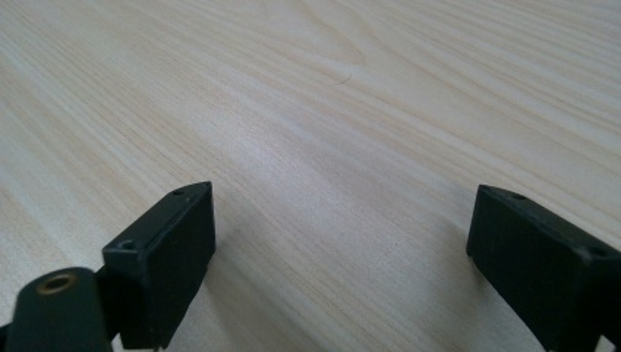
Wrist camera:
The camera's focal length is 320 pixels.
**Question:** How do the spot at pixel (60, 103) and the spot at pixel (573, 264) compare, which is closer to the camera? Reply in plain English.
**Answer:** In the comparison between the spot at pixel (60, 103) and the spot at pixel (573, 264), the closer to the camera is the spot at pixel (573, 264).

**Question:** Please tell me the depth of the spot at pixel (406, 49) as seen from the camera. Reply in plain English.
**Answer:** The camera is separated from the spot at pixel (406, 49) by 5.9 in.

**Question:** Let me know the depth of the spot at pixel (31, 19). Reply in plain English.
**Answer:** The spot at pixel (31, 19) is at a depth of 6.3 in.

**Question:** Tell me how far into the scene the spot at pixel (557, 197) sits, measured from the camera. Reply in plain English.
**Answer:** The distance between the camera and the spot at pixel (557, 197) comes out to 4.5 in.

**Question:** distance from the spot at pixel (387, 330) to the spot at pixel (31, 19)? Reply in plain English.
**Answer:** In the real scene, the spot at pixel (387, 330) and the spot at pixel (31, 19) are separated by 8.5 in, point to point.

**Question:** How far is the spot at pixel (387, 330) from where the picture was taken? Reply in plain English.
**Answer:** Along the camera's viewing axis, the spot at pixel (387, 330) is 3.7 in out.

